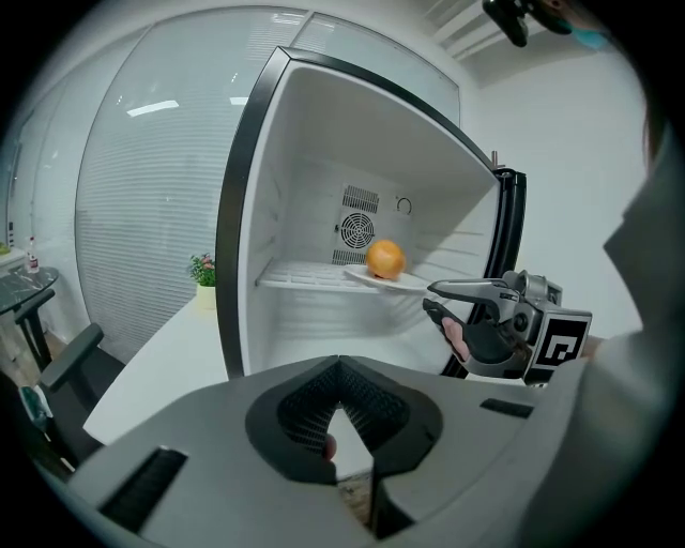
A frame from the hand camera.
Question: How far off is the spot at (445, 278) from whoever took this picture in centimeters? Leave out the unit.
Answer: 32.1

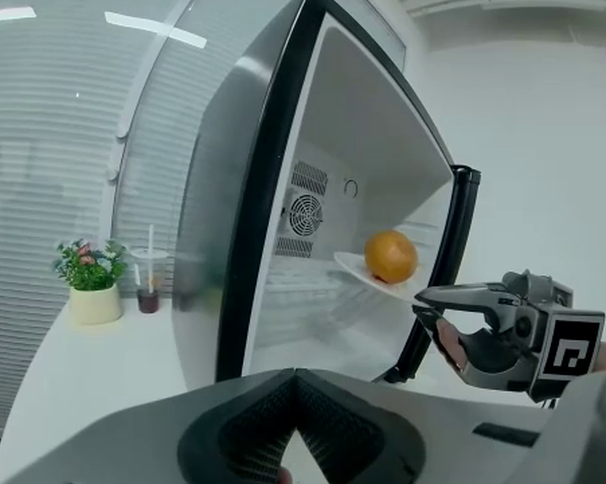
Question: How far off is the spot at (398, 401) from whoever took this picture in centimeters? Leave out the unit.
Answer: 6.1

